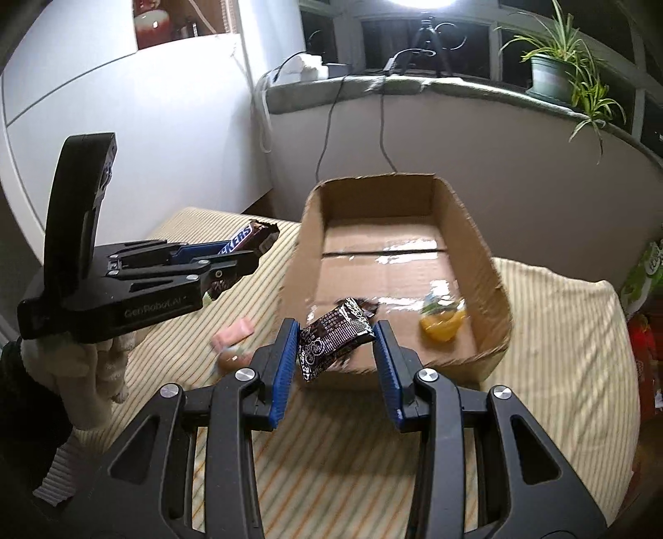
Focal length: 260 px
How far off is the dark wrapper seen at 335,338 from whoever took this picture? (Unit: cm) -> approximately 11.5 centimetres
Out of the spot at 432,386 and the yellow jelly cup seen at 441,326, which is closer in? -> the spot at 432,386
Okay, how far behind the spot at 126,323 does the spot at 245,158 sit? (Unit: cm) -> approximately 56.4 centimetres
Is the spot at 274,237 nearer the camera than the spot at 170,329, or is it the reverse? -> the spot at 274,237
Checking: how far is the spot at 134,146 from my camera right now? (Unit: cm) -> approximately 36.1 centimetres
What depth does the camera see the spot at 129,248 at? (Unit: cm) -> approximately 15.3 centimetres
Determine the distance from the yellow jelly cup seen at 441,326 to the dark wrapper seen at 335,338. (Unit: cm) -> approximately 12.4 centimetres
